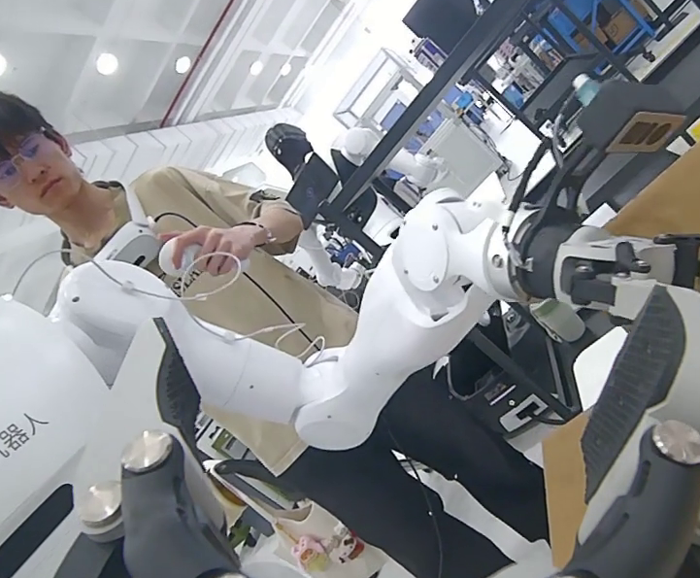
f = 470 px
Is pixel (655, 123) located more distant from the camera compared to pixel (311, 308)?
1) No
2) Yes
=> 1)
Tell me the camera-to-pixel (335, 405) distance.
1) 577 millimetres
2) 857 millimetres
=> 1)
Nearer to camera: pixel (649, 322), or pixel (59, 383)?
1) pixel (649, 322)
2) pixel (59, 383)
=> 1)
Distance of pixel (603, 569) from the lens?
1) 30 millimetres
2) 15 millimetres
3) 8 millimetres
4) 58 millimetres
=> 4)
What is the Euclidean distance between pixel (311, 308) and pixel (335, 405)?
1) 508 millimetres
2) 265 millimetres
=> 1)
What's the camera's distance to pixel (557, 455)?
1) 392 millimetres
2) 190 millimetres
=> 1)
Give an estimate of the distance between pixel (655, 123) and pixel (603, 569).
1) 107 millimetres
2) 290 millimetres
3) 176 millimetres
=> 2)
